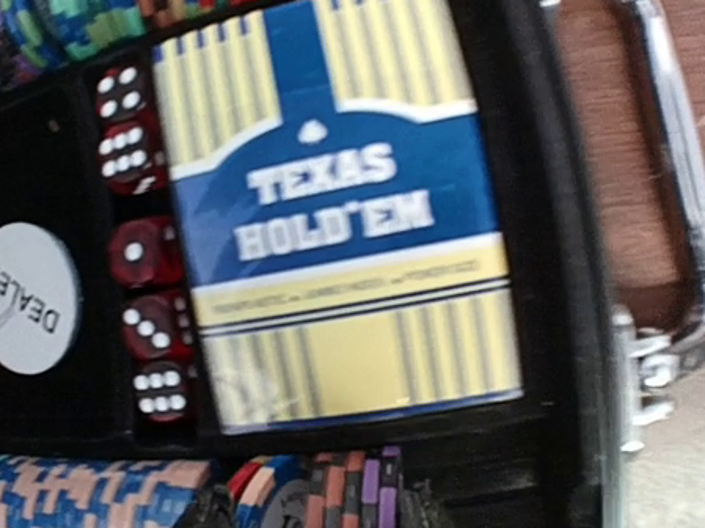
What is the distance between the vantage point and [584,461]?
0.290ft

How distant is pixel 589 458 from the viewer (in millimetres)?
88

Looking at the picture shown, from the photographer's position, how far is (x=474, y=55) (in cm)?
9.9

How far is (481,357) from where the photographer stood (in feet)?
0.337

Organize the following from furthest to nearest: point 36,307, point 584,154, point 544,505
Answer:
point 36,307 > point 544,505 > point 584,154

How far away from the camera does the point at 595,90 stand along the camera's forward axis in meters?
0.121

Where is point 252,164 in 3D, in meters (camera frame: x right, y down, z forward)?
(-0.021, -0.021, 0.106)

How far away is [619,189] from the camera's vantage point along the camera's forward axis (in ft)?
0.397

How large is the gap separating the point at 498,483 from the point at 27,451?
0.419ft

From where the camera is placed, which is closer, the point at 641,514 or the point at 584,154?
the point at 584,154

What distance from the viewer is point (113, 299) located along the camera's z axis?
0.125m

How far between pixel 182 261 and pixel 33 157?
0.076m

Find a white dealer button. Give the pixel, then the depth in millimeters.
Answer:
[25, 297], 138 millimeters

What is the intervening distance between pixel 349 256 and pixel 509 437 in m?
0.058

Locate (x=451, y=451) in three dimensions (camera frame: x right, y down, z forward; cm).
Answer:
(2.4, 4.6, 12.2)

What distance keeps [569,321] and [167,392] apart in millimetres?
91

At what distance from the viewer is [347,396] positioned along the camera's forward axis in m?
0.107

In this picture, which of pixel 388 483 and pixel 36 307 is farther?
pixel 36 307
